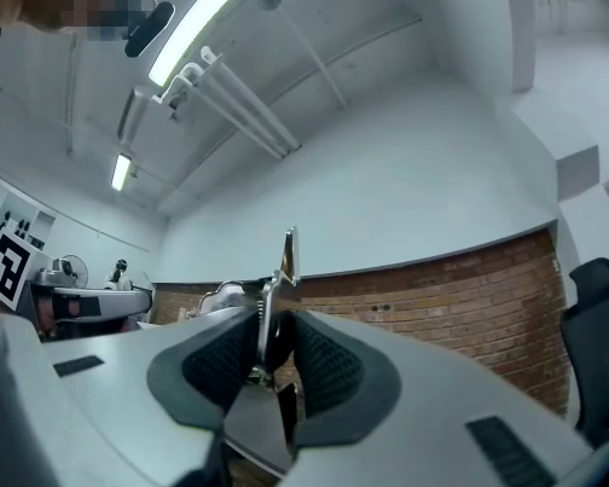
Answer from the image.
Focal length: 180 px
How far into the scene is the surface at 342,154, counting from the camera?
about 4.7 feet

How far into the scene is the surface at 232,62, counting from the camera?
about 3.9 feet

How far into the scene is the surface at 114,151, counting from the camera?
about 5.8 feet

